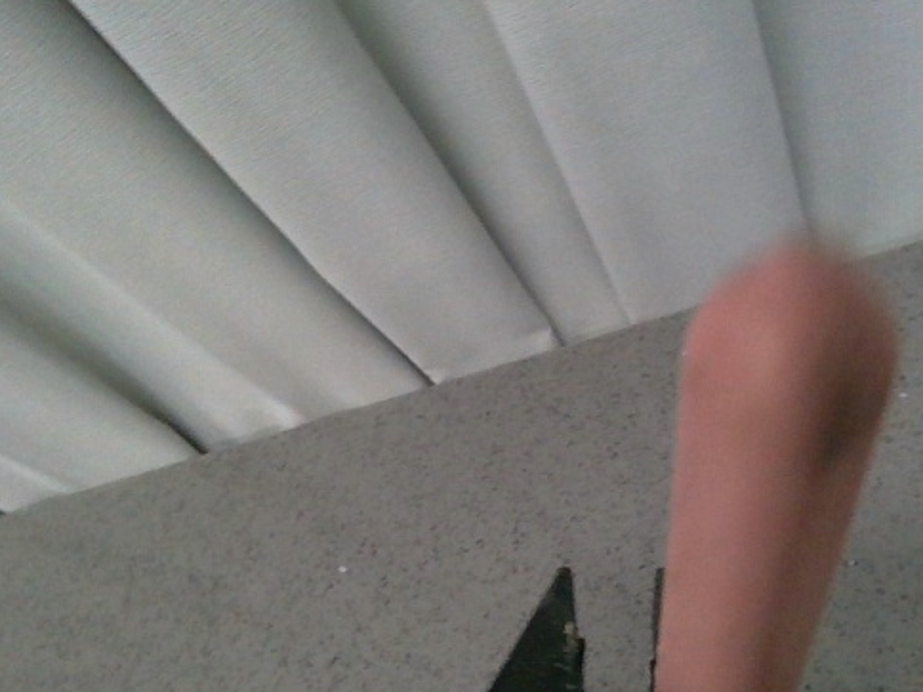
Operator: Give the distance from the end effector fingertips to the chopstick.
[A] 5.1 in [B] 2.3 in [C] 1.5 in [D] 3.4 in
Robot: [B] 2.3 in
